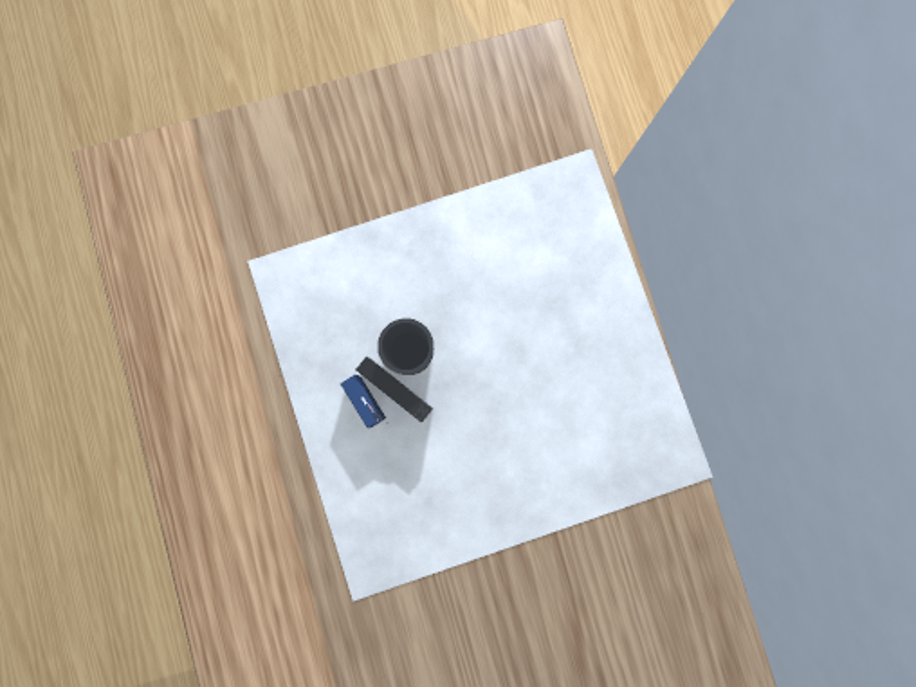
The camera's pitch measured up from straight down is 6 degrees.
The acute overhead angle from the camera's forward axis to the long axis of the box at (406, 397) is 54 degrees.
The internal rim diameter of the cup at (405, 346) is 4.6 centimetres.
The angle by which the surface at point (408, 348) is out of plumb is 90 degrees.
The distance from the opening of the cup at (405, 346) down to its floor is 6.2 centimetres.
